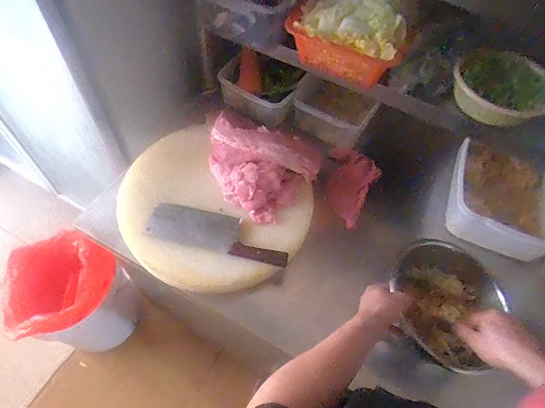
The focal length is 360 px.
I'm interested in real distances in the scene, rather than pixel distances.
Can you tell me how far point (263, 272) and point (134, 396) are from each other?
3.264 ft

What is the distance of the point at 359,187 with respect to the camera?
34.69 inches

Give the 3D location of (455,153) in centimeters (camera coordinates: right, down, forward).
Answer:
(39.3, -10.9, 77.5)

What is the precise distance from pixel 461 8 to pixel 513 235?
0.44m

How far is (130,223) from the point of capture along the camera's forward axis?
0.74m

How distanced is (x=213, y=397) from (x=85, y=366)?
0.48 m

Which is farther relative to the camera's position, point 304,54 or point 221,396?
point 221,396

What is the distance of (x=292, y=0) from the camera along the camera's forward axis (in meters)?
0.66

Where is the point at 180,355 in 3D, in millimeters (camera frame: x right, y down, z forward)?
(-354, 580, 1386)

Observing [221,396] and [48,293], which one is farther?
[221,396]

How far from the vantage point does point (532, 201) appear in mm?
830

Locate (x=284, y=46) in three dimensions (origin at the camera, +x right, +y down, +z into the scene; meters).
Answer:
(0.024, -0.326, 0.745)

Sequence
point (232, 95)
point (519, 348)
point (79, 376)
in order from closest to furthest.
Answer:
1. point (519, 348)
2. point (232, 95)
3. point (79, 376)

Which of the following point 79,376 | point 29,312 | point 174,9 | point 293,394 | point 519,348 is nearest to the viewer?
point 293,394

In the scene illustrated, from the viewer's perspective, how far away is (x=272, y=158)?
2.539ft

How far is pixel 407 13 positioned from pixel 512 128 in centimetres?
29.1

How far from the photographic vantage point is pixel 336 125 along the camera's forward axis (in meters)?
0.89

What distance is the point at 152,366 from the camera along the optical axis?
54.10 inches

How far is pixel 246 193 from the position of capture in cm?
75.9

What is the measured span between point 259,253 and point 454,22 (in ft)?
1.79

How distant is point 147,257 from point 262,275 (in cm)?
22.8

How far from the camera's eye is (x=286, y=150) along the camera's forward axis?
0.79 m
